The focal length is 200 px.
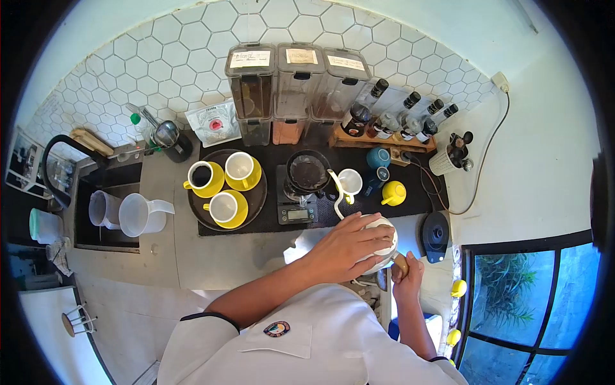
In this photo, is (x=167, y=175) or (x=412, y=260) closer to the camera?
(x=412, y=260)

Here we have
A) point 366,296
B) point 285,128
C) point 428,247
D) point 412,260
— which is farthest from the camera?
point 366,296

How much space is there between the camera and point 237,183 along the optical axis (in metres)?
0.606

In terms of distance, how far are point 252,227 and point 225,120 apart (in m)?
0.349

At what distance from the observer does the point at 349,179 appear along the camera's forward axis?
673 millimetres

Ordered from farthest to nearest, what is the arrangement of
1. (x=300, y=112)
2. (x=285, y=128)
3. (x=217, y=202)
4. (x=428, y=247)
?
1. (x=428, y=247)
2. (x=285, y=128)
3. (x=217, y=202)
4. (x=300, y=112)

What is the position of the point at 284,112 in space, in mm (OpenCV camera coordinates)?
(-59, -246, 502)

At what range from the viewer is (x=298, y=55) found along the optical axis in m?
0.337

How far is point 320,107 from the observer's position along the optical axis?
0.509m

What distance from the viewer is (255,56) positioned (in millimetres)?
319

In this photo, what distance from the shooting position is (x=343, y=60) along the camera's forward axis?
0.357 metres

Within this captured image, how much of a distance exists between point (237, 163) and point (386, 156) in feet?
1.767

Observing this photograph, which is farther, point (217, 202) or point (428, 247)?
point (428, 247)

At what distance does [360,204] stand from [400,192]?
0.161m

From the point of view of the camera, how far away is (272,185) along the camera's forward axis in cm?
63.5

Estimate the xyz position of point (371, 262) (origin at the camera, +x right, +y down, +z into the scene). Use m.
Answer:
(0.110, 0.101, 0.307)

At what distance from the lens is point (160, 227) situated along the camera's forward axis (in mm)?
535

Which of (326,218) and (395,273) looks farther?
(326,218)

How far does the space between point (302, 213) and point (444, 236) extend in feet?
2.196

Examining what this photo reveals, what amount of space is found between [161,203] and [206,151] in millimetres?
249

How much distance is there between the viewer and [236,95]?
0.385 metres

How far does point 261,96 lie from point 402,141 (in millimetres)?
576

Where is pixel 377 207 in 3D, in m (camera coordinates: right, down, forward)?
(0.268, 0.022, 0.702)
